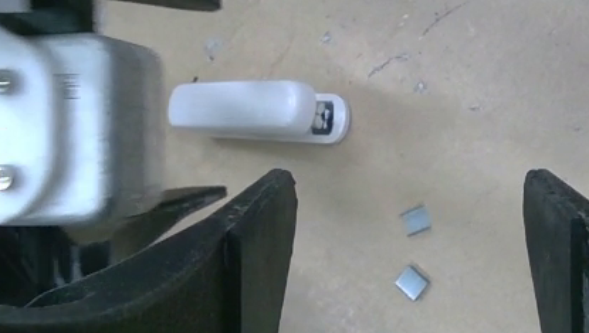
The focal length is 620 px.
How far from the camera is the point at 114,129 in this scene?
142 millimetres

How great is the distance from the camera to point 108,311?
7.2cm

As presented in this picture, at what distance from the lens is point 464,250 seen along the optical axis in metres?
0.324

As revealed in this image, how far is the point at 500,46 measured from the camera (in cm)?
32.6

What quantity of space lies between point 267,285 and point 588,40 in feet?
0.836

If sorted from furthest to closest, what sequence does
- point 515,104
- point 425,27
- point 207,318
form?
point 425,27 > point 515,104 > point 207,318

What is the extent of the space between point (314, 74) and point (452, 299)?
0.158 m

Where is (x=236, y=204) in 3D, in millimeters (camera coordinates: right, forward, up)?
(-10, 122, -7)

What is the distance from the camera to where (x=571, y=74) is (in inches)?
11.97

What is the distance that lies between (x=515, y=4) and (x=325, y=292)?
196mm

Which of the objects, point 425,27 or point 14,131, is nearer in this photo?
point 14,131

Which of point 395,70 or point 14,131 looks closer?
point 14,131

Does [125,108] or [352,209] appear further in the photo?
[352,209]

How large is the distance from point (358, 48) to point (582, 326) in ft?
0.962

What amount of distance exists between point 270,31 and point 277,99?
0.297 ft

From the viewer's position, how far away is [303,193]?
378 mm

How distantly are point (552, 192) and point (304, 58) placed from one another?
0.935 ft

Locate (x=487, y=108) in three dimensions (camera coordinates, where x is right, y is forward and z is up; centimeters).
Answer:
(10.6, 32.6, 3.2)

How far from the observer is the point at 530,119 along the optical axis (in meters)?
0.313

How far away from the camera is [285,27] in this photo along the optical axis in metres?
0.397

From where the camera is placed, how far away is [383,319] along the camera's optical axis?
34.4cm

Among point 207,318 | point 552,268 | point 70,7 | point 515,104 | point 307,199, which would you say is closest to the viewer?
point 207,318

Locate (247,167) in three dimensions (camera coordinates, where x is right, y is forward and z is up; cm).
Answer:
(-2.7, 40.0, 0.0)
